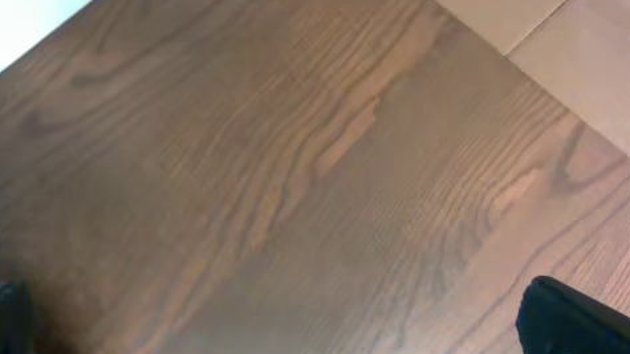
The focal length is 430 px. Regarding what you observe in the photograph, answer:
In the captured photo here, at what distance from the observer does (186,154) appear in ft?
1.556

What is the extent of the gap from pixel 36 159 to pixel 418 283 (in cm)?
44.0

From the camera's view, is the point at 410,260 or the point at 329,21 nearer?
the point at 410,260

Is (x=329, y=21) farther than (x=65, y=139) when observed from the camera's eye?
Yes

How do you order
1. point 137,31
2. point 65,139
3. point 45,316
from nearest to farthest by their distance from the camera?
point 45,316 < point 65,139 < point 137,31

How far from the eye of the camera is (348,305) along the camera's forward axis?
46.2 centimetres

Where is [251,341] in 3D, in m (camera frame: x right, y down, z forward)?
(-0.066, 0.168, 0.441)

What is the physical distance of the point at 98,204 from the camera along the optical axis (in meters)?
0.450

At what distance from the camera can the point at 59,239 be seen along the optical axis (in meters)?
0.438

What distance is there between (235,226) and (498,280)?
11.52 inches

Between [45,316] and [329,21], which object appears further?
[329,21]

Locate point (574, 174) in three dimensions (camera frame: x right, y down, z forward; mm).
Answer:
(305, -4, 527)

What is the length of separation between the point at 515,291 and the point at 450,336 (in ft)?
0.294

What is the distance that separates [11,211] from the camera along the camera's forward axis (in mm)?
438

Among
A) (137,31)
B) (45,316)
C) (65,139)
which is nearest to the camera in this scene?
(45,316)

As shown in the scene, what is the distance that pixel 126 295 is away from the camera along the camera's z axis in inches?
17.12

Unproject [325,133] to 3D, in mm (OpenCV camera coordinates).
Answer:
(11, -51, 500)

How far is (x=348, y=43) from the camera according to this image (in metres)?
0.528

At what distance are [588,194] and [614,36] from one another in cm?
18.1

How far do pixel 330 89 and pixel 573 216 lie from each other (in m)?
0.315

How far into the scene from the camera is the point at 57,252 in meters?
0.435

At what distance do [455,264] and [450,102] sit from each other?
7.48 inches

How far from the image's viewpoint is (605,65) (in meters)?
0.473
